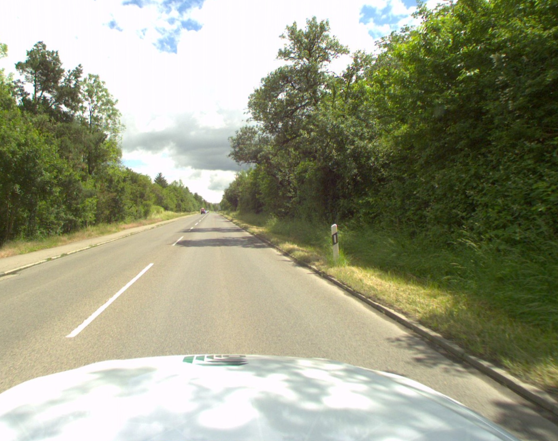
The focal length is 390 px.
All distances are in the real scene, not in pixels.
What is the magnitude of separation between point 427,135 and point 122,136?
30.3 m

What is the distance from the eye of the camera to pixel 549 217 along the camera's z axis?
8.02 metres

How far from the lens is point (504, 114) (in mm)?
10129

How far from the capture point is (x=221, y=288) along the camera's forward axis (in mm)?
7377

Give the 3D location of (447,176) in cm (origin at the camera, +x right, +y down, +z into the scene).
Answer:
(415, -114, 1086)

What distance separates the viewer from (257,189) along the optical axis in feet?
167

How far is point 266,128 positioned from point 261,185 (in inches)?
913

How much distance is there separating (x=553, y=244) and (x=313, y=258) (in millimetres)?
4953

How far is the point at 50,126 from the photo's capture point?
1892 centimetres

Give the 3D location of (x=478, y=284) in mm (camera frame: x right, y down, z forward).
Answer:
(3204, 1025, 7200)

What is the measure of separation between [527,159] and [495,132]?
1907 mm

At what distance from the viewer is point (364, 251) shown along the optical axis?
12.0m

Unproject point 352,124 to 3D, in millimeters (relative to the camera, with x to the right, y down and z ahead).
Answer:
(2946, -4050, 17139)

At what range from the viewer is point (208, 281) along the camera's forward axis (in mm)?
8091

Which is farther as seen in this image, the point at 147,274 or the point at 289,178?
the point at 289,178

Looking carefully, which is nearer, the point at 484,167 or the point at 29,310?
the point at 29,310

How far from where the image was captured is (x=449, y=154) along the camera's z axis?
11763mm

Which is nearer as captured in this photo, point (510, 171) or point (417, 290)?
point (417, 290)

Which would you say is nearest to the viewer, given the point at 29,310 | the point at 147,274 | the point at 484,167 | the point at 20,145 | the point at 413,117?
the point at 29,310

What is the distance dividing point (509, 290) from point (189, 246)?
39.0ft

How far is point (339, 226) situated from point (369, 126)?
432 centimetres

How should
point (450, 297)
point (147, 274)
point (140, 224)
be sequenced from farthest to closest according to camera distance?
point (140, 224)
point (147, 274)
point (450, 297)

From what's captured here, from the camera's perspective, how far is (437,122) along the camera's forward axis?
39.7 feet
